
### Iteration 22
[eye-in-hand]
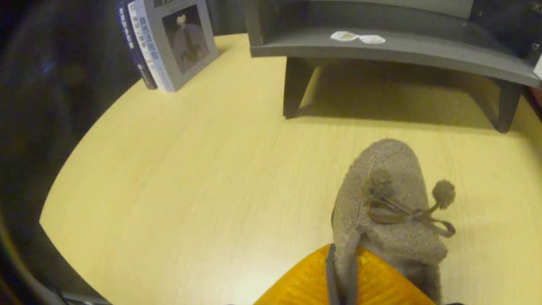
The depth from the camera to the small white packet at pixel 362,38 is 23 centimetres.
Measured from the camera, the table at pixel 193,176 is 30 centimetres away.

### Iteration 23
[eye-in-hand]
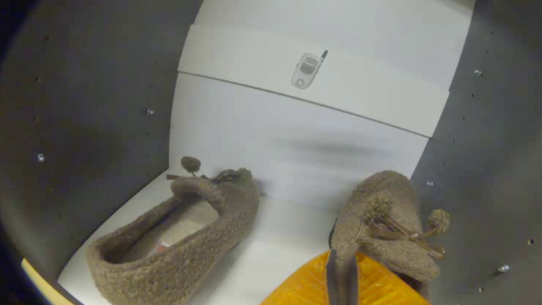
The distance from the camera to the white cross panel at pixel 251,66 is 28 centimetres.
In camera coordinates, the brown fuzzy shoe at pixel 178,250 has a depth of 13 centimetres.
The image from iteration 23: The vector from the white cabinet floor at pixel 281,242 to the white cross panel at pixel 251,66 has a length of 24 centimetres.
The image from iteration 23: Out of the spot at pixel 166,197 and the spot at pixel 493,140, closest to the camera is the spot at pixel 493,140.

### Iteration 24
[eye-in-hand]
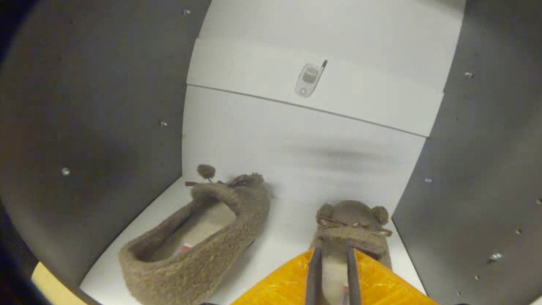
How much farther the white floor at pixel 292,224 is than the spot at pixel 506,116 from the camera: 17 centimetres.
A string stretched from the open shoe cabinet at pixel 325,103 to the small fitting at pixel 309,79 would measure 4 centimetres.

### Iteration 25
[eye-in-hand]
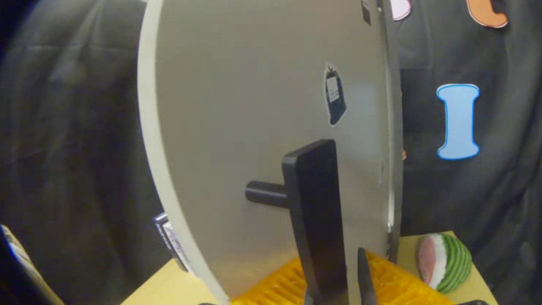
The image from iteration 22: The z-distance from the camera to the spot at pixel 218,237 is 25 centimetres.

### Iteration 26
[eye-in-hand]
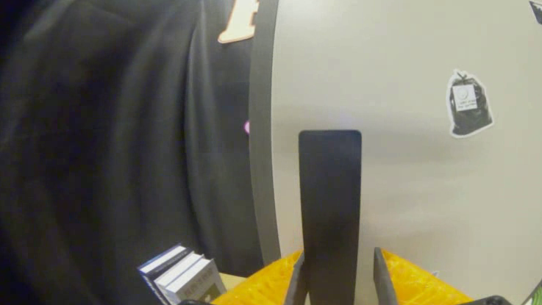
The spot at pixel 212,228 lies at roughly 80 centimetres from the camera.
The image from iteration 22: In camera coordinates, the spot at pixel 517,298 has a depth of 10 centimetres.
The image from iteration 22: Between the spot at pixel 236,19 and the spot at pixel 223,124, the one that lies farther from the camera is the spot at pixel 236,19.
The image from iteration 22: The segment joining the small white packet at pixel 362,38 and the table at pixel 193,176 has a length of 28 centimetres.
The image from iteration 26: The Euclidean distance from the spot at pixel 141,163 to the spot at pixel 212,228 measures 35 centimetres.
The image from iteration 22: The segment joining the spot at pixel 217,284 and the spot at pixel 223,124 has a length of 25 centimetres.
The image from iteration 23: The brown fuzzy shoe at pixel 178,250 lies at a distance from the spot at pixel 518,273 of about 22 centimetres.
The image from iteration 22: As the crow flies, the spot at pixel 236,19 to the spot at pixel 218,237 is 73 centimetres.
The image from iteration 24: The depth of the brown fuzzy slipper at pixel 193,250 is 15 centimetres.
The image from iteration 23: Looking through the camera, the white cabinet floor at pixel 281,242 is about 25 centimetres away.
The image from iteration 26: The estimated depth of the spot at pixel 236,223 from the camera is 76 centimetres.
